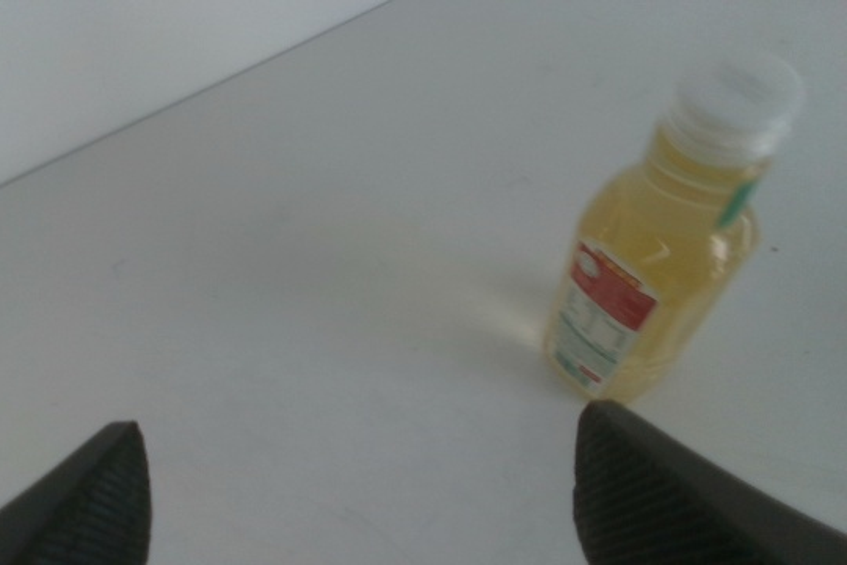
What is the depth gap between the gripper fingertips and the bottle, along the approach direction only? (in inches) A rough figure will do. 6 in
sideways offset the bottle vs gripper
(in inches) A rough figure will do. 5 in right
